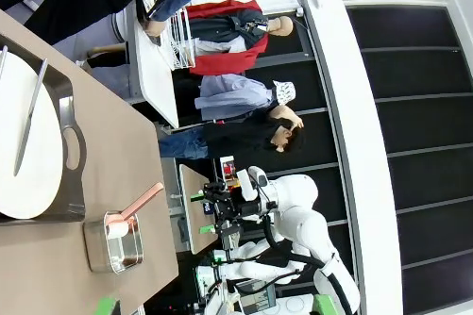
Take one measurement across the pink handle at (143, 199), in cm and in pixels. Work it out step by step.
True size ≈ 12.3 cm
Opposite edges: (113, 221), (162, 186)
Size in pixels = √((162 - 113)² + (221 - 186)²) = 60 px
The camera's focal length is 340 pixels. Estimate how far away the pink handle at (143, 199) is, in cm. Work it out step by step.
Distance = focal length · true size / size in pixels = 340 · 12.3 / 60 = 69.7 cm
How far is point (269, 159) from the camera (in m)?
4.818
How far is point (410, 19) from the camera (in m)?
4.406
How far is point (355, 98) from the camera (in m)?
4.433
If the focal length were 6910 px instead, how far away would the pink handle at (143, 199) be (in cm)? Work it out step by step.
Distance = focal length · true size / size in pixels = 6910 · 12.3 / 60 = 1416.5 cm
